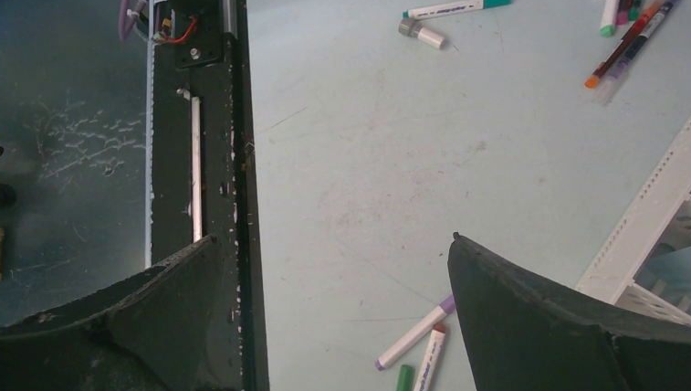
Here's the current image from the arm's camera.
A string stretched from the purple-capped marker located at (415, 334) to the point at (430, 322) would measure 0.02 meters.
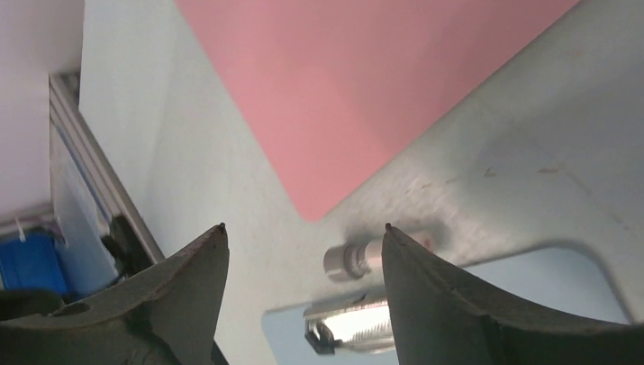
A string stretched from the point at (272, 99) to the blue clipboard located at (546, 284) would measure 0.15 meters.
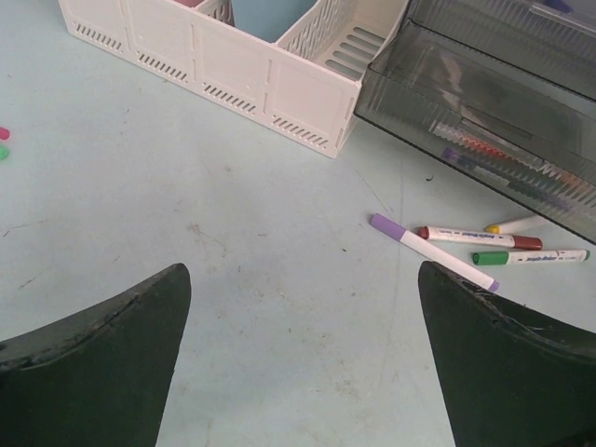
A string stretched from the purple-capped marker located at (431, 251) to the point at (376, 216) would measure 0.06 meters.
